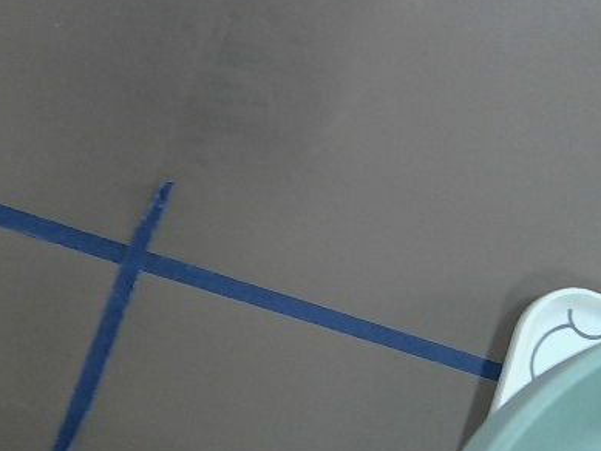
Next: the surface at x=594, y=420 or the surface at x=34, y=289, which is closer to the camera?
The surface at x=594, y=420 is closer.
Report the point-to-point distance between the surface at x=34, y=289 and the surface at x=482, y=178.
I get 23.4 cm.
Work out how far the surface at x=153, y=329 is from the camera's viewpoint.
The surface at x=153, y=329 sits about 35.5 cm away.
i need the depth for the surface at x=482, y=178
Around 38.9 cm.
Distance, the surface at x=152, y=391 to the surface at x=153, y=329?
About 3.0 cm, straight-line.
